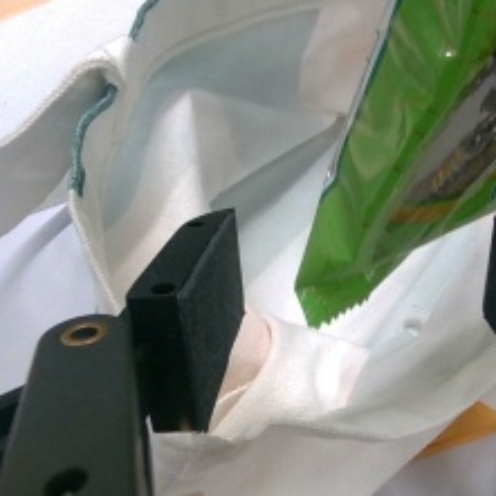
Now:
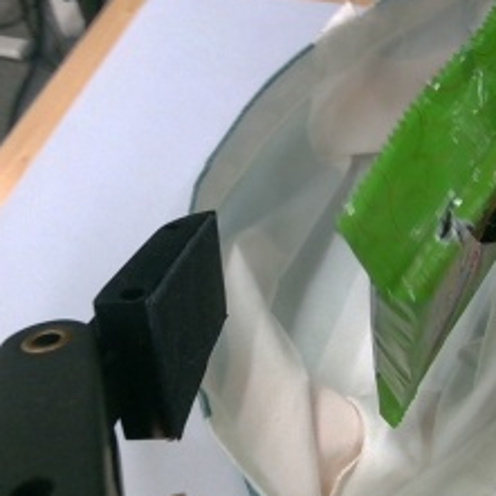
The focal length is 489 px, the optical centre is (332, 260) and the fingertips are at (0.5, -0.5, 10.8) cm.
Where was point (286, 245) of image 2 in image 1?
[243, 153]
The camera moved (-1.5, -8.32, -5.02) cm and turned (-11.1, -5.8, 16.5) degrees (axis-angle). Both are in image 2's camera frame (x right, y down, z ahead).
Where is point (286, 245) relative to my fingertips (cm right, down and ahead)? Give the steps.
Same point in image 1: (243, 153)
Lens distortion: small
With the camera's turn undone = (243, 153) rotated by (11.1, 5.8, -16.5) degrees = (248, 77)
Shift in y = 77 - 245 = -168 px
Pixels from centre = 77 - 260 = -183 px
Depth = (focal length × move down - pixels from centre × move ahead) / shift = (489 × (-8.32) - (-183) × (-5.02)) / (-168) = (-4068.48 - 918.66) / (-168) = -4987.14 / (-168) = 29.7 cm
Right of the camera = (x - centre x) × depth / focal length = (286 - 332) × 29.7 / 489 = -2.8 cm
Down from the camera = (y - centre y) × depth / focal length = (245 - 260) × 29.7 / 489 = -0.9 cm
From the fingertips = (right, down, depth) - fingertips = (-2.8, -0.9, 29.7) - (0.5, -0.5, 10.8) = (-3.3, -0.4, 18.9) cm
Between the fingers? no
